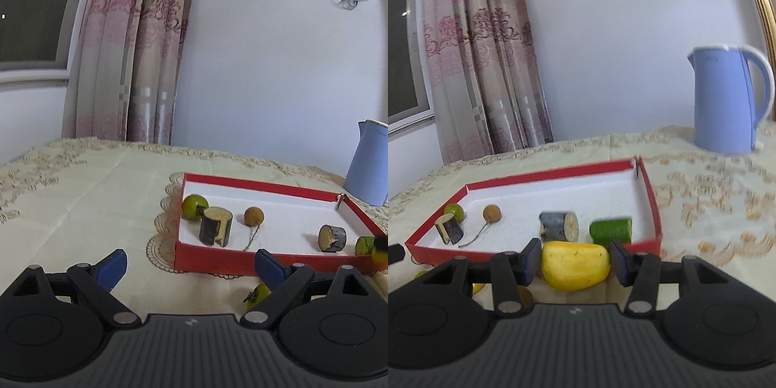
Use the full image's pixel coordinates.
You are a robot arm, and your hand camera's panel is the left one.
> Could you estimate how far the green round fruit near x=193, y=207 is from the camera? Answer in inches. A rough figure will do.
Roughly 11 in from the viewpoint.
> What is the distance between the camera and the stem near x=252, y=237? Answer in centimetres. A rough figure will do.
Somewhere near 27 cm.
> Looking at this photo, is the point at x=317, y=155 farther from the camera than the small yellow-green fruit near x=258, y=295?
Yep.
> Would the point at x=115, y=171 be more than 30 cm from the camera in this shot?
Yep.
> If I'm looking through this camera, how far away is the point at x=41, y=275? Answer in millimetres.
I'd estimate 74 mm.
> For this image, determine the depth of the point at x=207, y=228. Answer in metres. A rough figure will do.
I'd say 0.24 m.
